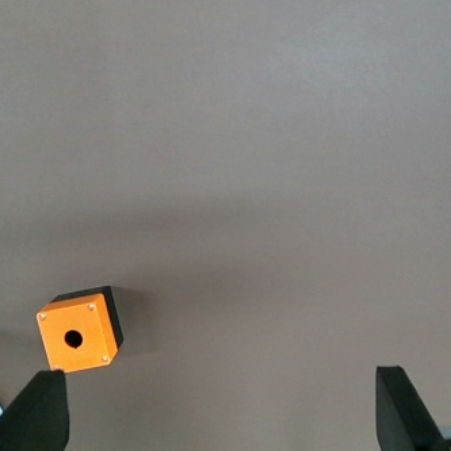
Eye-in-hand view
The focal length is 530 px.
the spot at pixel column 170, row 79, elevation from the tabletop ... 0.0 centimetres
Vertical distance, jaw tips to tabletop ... 48.1 centimetres
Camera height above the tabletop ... 63.5 centimetres
